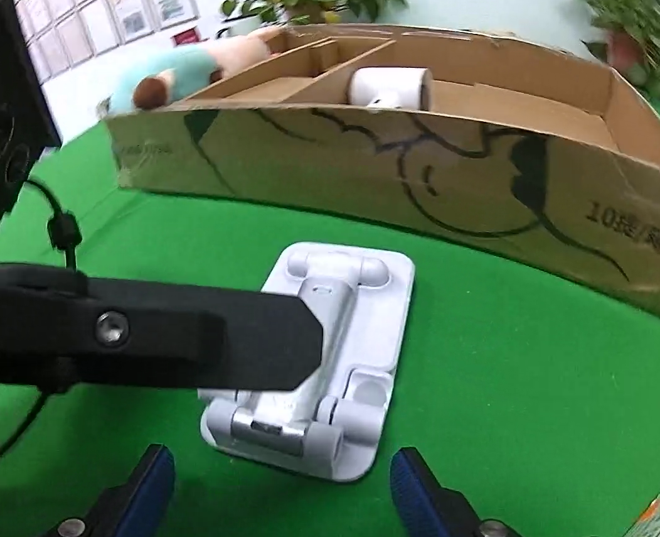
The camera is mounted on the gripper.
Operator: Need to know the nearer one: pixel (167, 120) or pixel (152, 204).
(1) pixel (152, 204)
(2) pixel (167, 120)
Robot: (2) pixel (167, 120)
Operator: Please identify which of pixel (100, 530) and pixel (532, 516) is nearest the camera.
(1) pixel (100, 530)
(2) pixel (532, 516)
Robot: (1) pixel (100, 530)
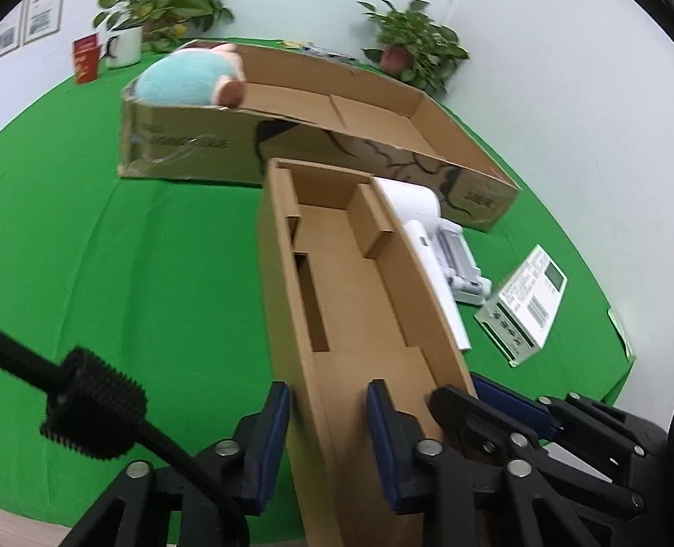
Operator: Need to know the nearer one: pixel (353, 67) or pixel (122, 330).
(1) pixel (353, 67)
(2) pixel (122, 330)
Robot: (2) pixel (122, 330)
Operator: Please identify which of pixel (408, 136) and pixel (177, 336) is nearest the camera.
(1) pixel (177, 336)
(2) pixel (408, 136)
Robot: (1) pixel (177, 336)
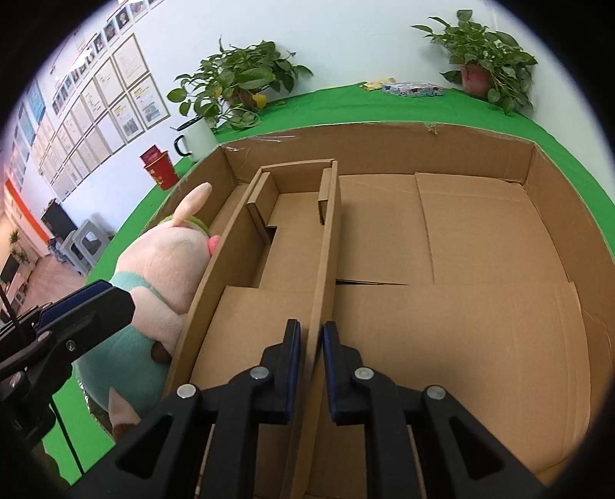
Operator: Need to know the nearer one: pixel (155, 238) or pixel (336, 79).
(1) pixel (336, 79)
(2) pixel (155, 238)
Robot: (2) pixel (155, 238)
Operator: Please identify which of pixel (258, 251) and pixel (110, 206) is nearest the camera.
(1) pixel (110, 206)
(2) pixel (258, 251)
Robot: (2) pixel (258, 251)
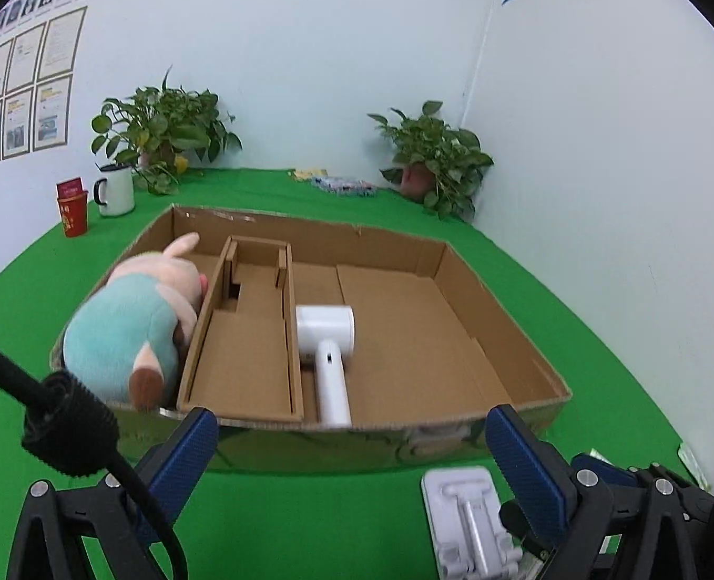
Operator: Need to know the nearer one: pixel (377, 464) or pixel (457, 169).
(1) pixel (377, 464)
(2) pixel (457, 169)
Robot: (1) pixel (377, 464)
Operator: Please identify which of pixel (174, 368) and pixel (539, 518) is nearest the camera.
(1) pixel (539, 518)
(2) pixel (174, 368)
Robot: (1) pixel (539, 518)
